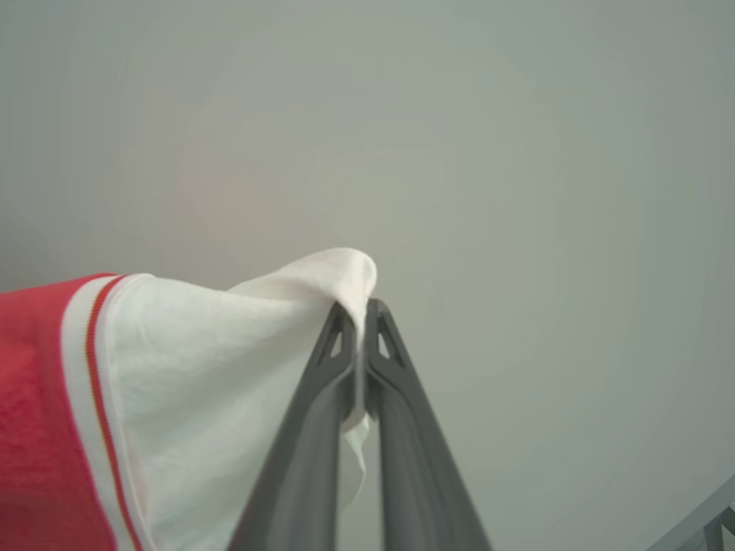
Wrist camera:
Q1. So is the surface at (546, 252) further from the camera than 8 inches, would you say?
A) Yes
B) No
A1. A

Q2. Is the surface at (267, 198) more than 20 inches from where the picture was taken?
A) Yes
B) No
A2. B

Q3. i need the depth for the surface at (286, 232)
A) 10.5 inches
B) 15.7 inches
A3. A

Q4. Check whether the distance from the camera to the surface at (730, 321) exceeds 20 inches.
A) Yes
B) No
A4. B

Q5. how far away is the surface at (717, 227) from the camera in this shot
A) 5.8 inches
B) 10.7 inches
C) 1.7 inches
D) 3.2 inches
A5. B

